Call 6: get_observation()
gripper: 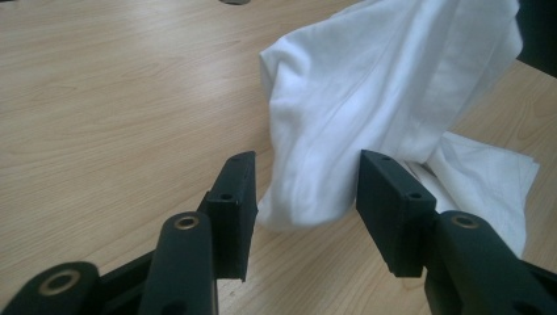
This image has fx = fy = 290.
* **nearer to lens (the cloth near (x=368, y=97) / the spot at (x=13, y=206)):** cloth near (x=368, y=97)
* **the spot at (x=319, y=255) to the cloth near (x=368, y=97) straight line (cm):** 10
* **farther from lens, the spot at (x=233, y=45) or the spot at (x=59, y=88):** spot at (x=233, y=45)
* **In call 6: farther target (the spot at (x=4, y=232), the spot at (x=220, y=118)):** spot at (x=220, y=118)
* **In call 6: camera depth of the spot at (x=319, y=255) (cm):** 18
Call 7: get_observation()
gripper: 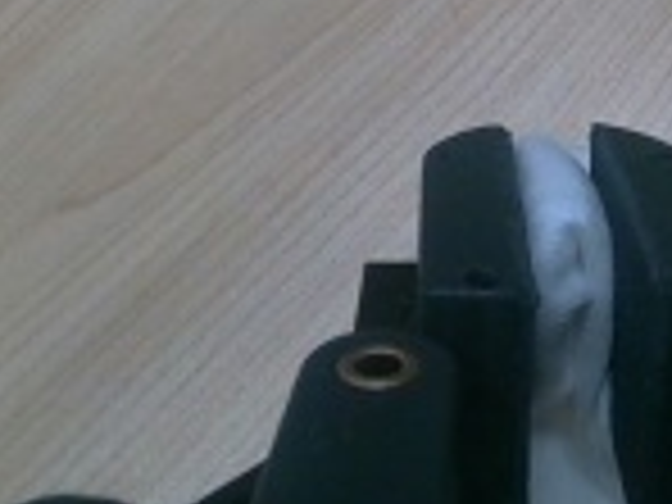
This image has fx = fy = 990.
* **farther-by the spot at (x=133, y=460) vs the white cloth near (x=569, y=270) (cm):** 7
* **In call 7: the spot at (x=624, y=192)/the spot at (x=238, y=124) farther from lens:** spot at (x=238, y=124)
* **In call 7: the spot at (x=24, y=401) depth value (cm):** 17
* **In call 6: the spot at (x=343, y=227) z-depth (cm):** 19
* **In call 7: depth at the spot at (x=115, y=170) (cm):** 19
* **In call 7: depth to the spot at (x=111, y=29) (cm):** 20
